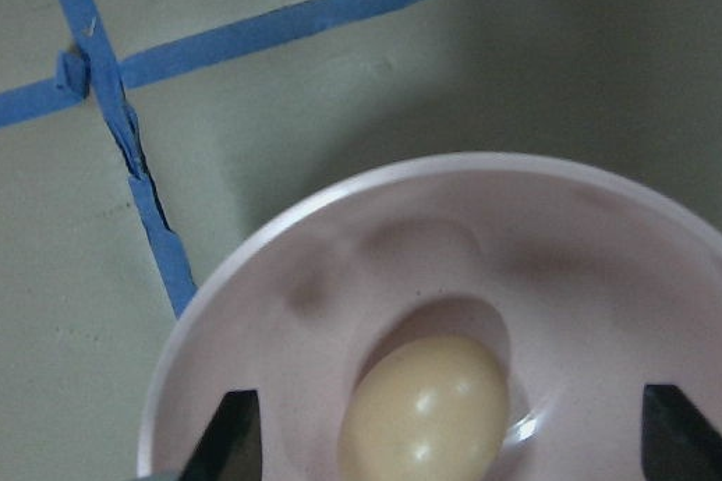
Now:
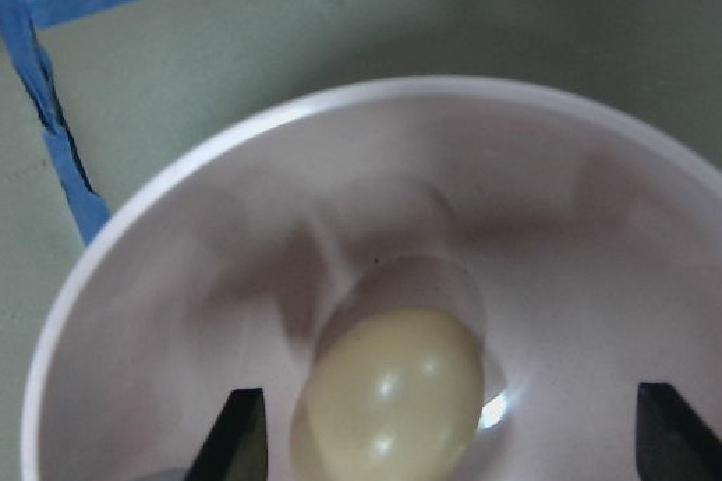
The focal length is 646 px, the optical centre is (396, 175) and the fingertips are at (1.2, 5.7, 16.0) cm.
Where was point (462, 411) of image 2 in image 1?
[491, 425]
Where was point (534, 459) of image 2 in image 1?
[558, 470]
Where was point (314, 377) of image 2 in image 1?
[359, 394]
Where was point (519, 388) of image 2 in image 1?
[544, 407]
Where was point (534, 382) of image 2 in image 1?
[558, 403]
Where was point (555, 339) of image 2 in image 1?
[576, 364]
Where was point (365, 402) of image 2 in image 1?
[403, 416]
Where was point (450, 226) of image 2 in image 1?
[484, 265]
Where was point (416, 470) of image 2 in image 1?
[448, 477]
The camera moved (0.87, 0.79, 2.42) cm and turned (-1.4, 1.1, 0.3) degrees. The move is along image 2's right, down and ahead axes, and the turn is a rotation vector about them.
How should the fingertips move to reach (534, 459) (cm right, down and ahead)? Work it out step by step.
Same point in image 1: (558, 470)
Lens distortion: small
Without the rotation = (558, 470) rotated by (1.4, -1.1, -0.3) degrees = (545, 449)
Parallax in x = 545 - 534 = 11 px
Pixels from centre = 545 - 396 = 149 px
Depth = (focal length × move right - pixels from centre × move ahead) / parallax = (646 × 0.87 - 149 × 2.42) / 11 = (562.02 - 360.58) / 11 = 201.44 / 11 = 18.3 cm
Right of the camera = (x - centre x) × depth / focal length = (534 - 396) × 18.3 / 646 = 3.9 cm
Down from the camera = (y - centre y) × depth / focal length = (459 - 175) × 18.3 / 646 = 8.0 cm
Offset = (right, down, depth) - fingertips = (3.9, 8.0, 18.3) - (1.2, 5.7, 16.0) = (2.7, 2.3, 2.3) cm
Between the fingers? no
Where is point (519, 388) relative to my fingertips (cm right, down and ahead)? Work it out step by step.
Same point in image 1: (544, 407)
Lens distortion: small, but the parallax is too slight for a reliable depth
Depth by eye ≈ 18.0 cm
Right of the camera = (x - centre x) × depth / focal length = (519 - 396) × 18.0 / 646 = 3.4 cm
Down from the camera = (y - centre y) × depth / focal length = (388 - 175) × 18.0 / 646 = 5.9 cm
Offset = (right, down, depth) - fingertips = (3.4, 5.9, 18.0) - (1.2, 5.7, 16.0) = (2.2, 0.2, 2.0) cm
Between the fingers? no
